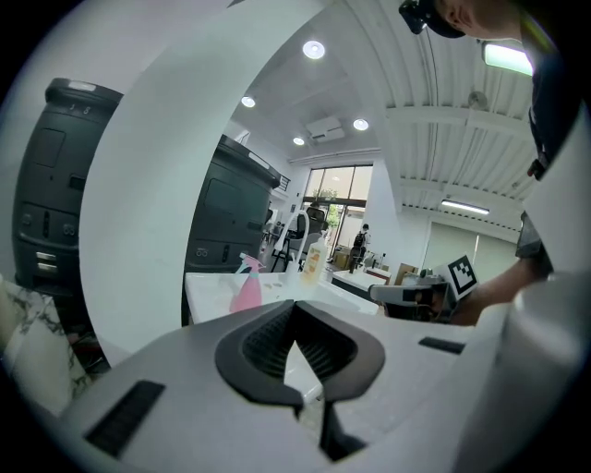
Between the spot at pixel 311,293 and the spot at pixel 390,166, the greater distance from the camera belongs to the spot at pixel 390,166.
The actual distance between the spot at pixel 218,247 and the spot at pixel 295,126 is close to 6.066m.
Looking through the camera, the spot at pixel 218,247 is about 0.584m away.
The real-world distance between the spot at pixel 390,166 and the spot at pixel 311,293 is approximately 2.796m.
